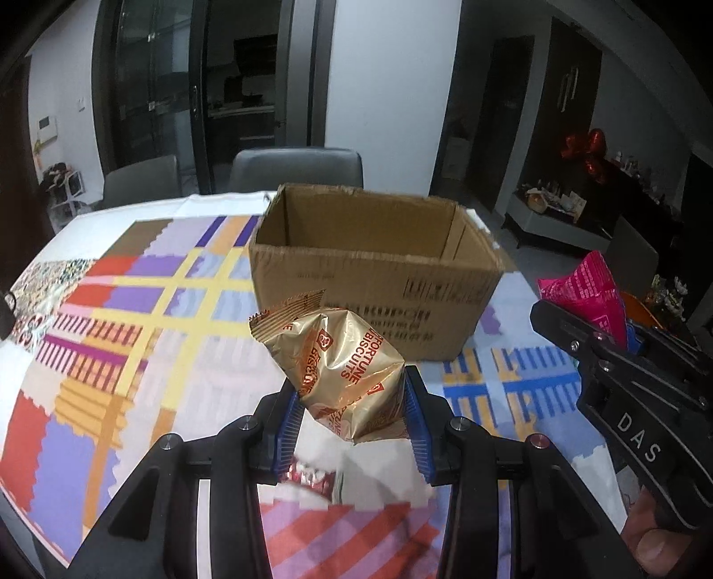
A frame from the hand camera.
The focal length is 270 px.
(1) Looking at this photo, is the point at x=249, y=197 farther from the camera than the point at x=563, y=330? Yes or no?
Solution: yes
(2) Looking at this photo, what's the depth of the pink packet at x=584, y=293?
Solution: 88 mm
(3) what is the distance from camera to the colourful patterned cloth at x=133, y=321 minus the distance to the open cardboard box at x=374, y=276
Solution: 96 mm
(4) In this photo, does the point at x=230, y=320 lie less than 270 mm from the point the shot was taken from? Yes or no?
Solution: no
(5) What's the z-distance of the gold biscuit packet at x=338, y=361 from the camera?
Solution: 91 mm
(6) What distance is the point at x=508, y=153 from the camera at?
Solution: 2119 mm
